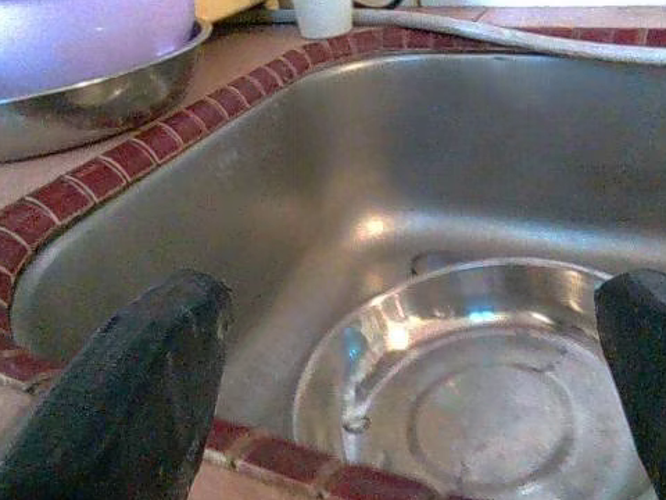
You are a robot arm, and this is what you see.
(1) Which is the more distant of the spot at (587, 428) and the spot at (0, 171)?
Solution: The spot at (0, 171) is deeper.
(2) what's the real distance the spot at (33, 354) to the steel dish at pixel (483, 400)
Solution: Around 7.3 in.
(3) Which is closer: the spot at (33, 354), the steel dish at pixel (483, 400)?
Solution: It looks like the spot at (33, 354) is nearer.
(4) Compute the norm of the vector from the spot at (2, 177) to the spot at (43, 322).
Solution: It comes to 3.5 in.
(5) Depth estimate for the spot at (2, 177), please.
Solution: Close to 9.9 in.
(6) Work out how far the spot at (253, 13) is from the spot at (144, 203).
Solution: Just about 9.5 in.
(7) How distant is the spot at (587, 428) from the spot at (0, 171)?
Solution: approx 10.9 in
